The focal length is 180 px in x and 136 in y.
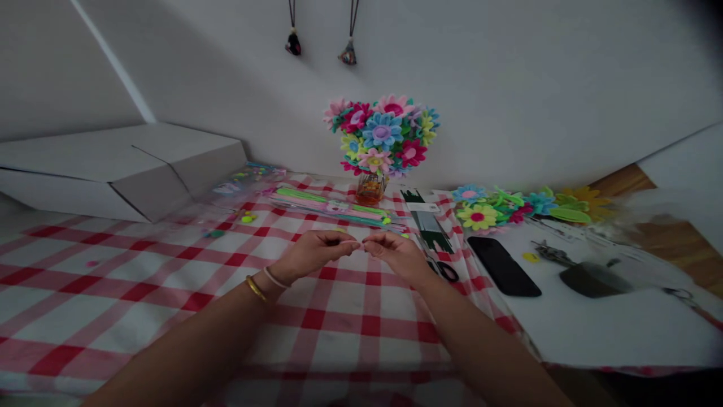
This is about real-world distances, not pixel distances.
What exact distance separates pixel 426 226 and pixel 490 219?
15.2 centimetres

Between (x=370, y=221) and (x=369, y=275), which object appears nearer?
(x=369, y=275)

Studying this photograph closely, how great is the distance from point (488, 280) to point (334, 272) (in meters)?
0.317

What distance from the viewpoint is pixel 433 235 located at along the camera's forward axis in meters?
0.473

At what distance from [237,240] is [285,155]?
394 mm

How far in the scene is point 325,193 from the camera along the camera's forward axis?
0.557m

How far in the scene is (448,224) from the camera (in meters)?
0.520

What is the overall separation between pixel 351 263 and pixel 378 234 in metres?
0.126

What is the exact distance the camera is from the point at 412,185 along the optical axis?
2.388ft

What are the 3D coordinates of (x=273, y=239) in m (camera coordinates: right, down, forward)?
(-0.192, 0.095, 0.371)

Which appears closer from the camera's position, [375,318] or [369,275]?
[375,318]

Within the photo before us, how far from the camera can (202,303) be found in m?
0.249

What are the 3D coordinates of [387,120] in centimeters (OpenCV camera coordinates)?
(4.0, -20.0, 31.5)

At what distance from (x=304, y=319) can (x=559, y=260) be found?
0.619 meters

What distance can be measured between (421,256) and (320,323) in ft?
0.633

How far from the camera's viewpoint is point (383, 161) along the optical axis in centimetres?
38.7

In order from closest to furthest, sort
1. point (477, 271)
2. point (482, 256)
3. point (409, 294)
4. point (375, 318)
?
point (375, 318)
point (409, 294)
point (477, 271)
point (482, 256)

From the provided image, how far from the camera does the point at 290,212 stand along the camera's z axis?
1.478ft

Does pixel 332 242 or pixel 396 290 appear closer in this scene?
pixel 332 242

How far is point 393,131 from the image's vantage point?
32.9 centimetres

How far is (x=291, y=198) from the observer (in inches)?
18.33

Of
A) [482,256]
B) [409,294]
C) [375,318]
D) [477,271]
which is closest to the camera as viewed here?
[375,318]

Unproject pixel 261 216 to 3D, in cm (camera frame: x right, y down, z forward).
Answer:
(-24.7, 3.6, 42.2)
